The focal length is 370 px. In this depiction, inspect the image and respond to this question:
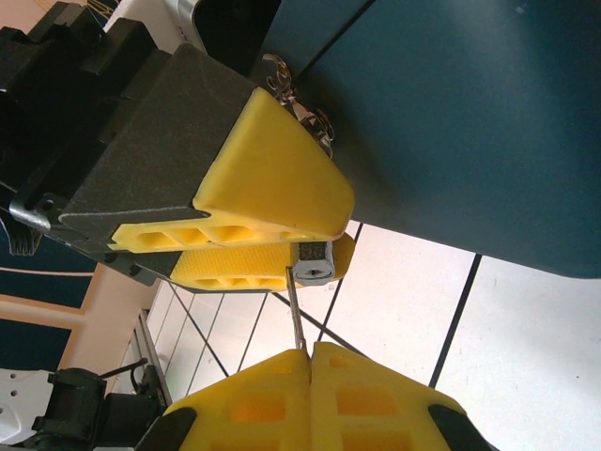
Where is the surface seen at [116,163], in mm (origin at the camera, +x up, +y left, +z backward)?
(16, 44, -89)

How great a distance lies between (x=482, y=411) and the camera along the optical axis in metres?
0.167

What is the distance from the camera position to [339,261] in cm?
12.2

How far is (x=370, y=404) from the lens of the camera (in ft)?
0.232

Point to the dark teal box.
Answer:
[451,122]

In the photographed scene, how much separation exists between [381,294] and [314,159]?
6.45 inches

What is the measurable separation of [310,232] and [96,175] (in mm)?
54

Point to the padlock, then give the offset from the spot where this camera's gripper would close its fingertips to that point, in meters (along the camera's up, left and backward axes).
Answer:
[313, 262], offset (0.025, -0.001, -0.009)

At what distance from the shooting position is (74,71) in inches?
3.99

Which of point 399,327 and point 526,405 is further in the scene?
point 399,327

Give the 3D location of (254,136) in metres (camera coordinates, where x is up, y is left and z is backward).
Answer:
(0.022, 0.011, -0.088)

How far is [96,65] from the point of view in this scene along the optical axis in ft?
0.347

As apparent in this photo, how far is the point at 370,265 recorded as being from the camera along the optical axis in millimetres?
257

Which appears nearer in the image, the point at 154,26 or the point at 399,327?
the point at 154,26

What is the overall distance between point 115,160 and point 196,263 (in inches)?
2.11

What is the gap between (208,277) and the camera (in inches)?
5.27

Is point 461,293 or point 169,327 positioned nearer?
point 461,293

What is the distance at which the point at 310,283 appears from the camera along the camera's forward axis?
0.386 ft

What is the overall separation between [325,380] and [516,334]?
0.436 ft

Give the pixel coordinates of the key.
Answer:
[294, 315]
